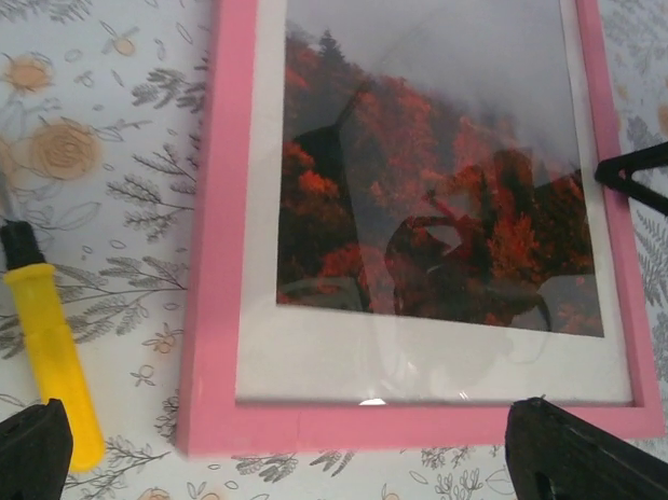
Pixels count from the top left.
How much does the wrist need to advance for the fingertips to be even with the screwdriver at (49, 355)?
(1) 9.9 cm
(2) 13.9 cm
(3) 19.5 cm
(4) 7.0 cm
4
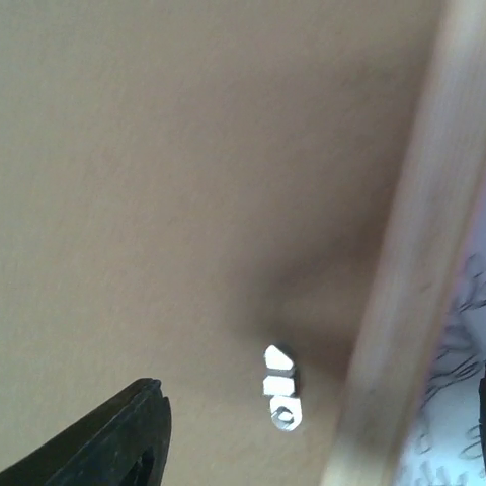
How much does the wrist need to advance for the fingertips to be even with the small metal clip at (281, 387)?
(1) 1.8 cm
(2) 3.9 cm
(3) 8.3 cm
1
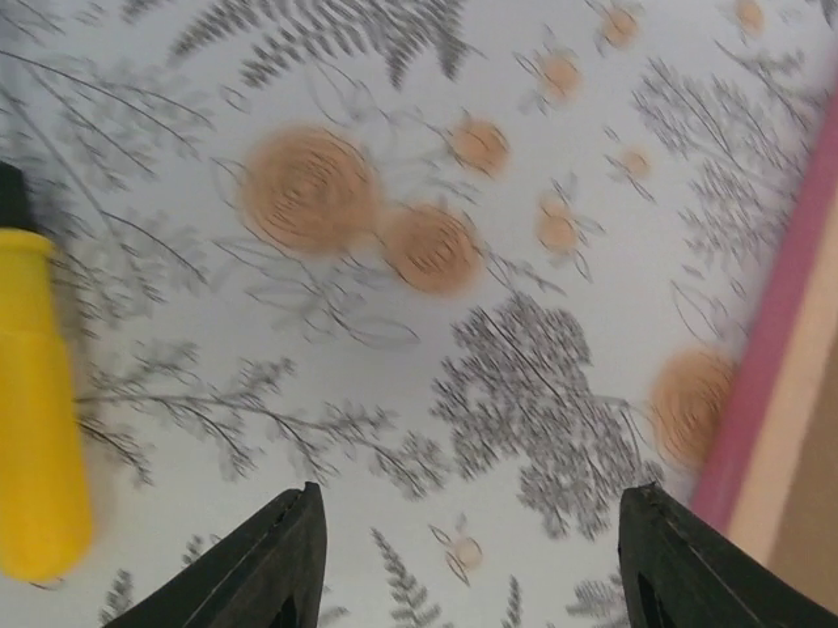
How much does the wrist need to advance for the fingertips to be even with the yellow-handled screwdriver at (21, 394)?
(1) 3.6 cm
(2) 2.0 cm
1
